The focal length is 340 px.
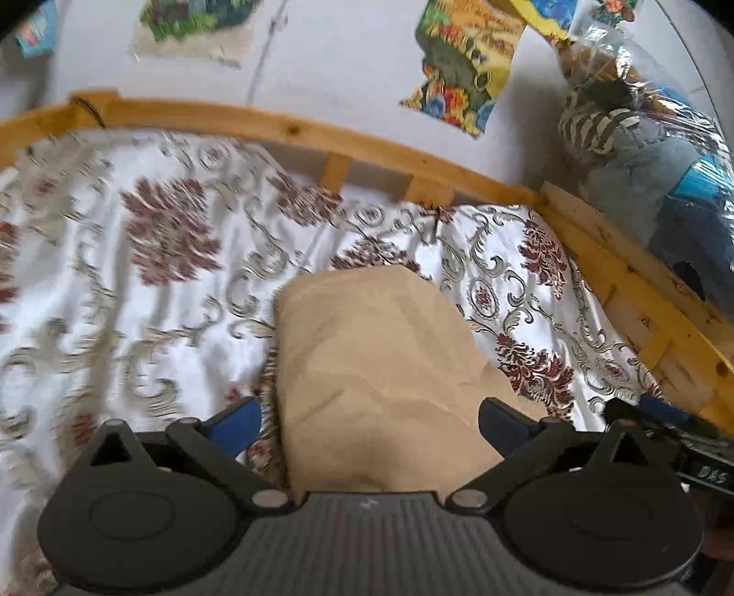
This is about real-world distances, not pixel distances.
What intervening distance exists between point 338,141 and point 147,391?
0.629 m

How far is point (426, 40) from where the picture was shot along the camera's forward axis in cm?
58.6

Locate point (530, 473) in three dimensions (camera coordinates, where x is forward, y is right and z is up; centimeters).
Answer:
(6.8, 3.7, -3.5)

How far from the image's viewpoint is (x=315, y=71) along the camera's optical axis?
60.5 centimetres

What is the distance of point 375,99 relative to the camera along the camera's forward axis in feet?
2.189

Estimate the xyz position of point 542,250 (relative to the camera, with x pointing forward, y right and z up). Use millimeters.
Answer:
(644, 357, 152)

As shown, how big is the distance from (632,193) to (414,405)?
681mm

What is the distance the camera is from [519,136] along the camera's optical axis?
0.758m

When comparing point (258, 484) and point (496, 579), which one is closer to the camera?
point (496, 579)

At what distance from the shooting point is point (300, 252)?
49.8 cm

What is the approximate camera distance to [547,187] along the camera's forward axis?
80.0 centimetres

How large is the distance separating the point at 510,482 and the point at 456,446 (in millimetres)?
138

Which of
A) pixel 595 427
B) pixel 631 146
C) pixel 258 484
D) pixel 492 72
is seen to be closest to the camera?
pixel 258 484

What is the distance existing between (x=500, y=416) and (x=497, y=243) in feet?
1.934

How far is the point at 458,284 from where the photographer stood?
1.885ft

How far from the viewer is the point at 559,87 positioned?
2.176 feet

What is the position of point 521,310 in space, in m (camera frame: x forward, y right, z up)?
(0.565, 0.265, 0.022)

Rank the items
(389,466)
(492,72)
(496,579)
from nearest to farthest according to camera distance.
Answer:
(496,579)
(389,466)
(492,72)

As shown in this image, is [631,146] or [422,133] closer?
[631,146]

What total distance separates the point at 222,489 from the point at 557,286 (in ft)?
2.263

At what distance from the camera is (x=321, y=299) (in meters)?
0.291

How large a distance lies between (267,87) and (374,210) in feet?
1.280

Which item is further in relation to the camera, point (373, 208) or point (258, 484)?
point (373, 208)
